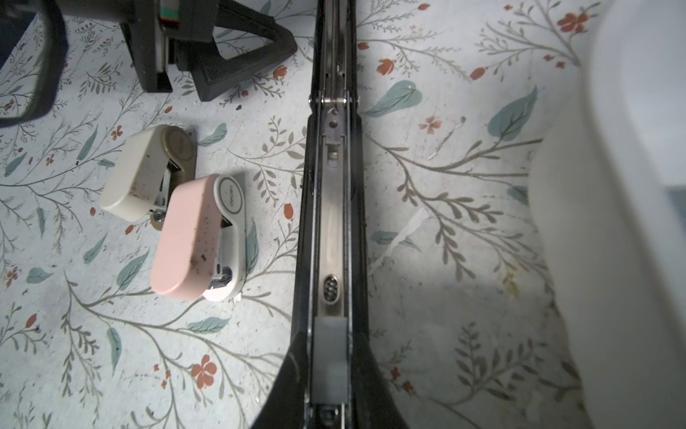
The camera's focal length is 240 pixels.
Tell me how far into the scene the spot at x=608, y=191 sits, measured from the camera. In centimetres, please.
5.5 centimetres

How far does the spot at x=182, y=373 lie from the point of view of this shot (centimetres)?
13.6 centimetres

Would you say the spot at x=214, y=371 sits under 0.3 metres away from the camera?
Yes

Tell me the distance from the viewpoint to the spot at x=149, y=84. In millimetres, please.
123 millimetres

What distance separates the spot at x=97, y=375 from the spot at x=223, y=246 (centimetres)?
11.6 centimetres

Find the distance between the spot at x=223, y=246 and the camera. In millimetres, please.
139 millimetres

